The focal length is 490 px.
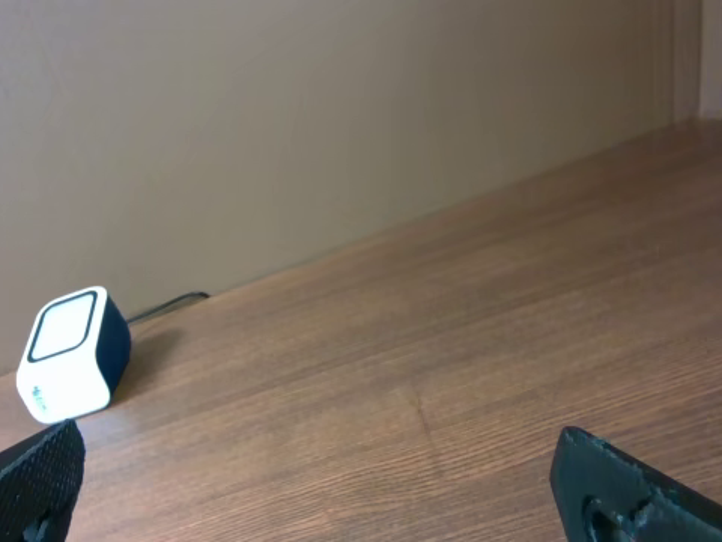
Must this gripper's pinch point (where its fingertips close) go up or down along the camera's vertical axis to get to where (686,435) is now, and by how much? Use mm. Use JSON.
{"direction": "down", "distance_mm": 54}

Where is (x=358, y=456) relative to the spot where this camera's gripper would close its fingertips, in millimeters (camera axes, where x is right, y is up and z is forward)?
(7, -89, 232)

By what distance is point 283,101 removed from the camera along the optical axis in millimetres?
542

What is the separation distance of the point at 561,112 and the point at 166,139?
0.472 meters

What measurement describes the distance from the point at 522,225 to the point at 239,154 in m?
0.326

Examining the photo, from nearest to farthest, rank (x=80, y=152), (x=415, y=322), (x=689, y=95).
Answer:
(x=415, y=322), (x=80, y=152), (x=689, y=95)

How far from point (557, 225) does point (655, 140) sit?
0.741 feet

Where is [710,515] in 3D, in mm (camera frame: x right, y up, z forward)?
(44, -31, 66)

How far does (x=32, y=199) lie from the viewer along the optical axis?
530mm

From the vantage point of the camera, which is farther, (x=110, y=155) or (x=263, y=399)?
(x=110, y=155)

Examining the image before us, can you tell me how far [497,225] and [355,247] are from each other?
171 mm

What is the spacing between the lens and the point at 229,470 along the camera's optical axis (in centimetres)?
34.7

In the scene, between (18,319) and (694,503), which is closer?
(694,503)

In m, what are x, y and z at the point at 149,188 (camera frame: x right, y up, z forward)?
(-0.248, 0.096, 0.553)

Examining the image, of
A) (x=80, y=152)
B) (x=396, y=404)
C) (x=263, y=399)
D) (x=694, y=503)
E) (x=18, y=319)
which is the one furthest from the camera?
(x=18, y=319)

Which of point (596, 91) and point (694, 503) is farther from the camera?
point (596, 91)

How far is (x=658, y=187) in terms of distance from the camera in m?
0.527

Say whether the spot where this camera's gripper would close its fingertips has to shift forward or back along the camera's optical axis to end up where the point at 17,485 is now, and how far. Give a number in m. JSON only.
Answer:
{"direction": "back", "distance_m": 0.025}

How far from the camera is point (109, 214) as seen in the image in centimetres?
55.5

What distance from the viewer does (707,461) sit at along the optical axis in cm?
26.2

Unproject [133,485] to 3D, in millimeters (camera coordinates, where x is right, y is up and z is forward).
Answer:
(-176, -166, 361)

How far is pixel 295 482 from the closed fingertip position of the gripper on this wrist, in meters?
0.253

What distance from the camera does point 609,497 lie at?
0.080 m

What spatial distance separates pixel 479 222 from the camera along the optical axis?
0.576m

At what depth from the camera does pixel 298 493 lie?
1.027 feet

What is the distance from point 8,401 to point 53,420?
13.6 cm

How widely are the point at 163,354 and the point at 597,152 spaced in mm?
588
